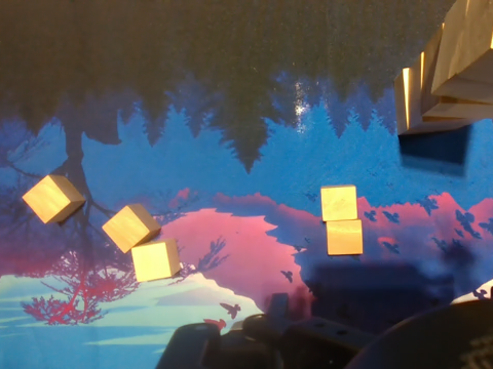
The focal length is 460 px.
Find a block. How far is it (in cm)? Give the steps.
Pixel: (52, 198)
Endpoints: (36, 214), (71, 183)
Size in pixels = sqrt((71 - 36)^2 + (214 - 183)^2) = 47 px
Actual size ≈ 3.9 cm
Depth = focal length * actual size / size in pixels = 460 * 3.9 / 47 = 38.2 cm
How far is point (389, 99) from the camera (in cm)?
42.3
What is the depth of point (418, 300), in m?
0.427
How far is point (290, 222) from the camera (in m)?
0.426
